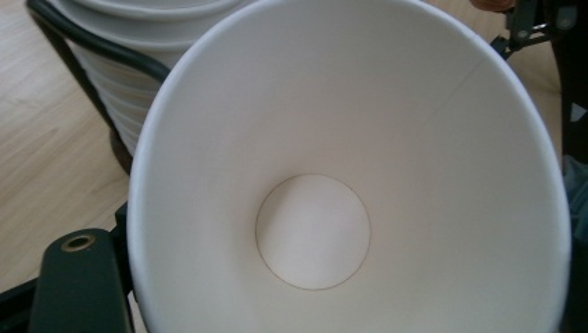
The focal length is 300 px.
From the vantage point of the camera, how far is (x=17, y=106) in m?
0.225

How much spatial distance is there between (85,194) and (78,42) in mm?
133

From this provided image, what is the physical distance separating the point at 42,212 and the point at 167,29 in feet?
0.540

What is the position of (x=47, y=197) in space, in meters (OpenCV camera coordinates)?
(-0.164, 0.021, 0.199)

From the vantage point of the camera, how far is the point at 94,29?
0.347 ft

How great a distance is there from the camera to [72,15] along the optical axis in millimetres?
105

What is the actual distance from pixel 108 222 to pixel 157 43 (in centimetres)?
14.1

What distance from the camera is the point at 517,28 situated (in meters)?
0.209

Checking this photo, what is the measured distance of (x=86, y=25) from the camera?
0.105m

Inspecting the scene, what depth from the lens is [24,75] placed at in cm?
23.8

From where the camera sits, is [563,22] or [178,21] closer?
[178,21]

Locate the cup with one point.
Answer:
[312, 229]

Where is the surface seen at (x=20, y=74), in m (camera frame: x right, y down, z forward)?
(-0.218, -0.074, 0.238)

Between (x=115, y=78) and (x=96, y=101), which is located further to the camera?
(x=96, y=101)

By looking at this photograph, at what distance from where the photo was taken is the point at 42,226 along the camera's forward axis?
190 mm

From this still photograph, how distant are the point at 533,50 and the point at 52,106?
57.2 cm

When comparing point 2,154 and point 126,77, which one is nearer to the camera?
point 126,77

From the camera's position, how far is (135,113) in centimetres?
15.1
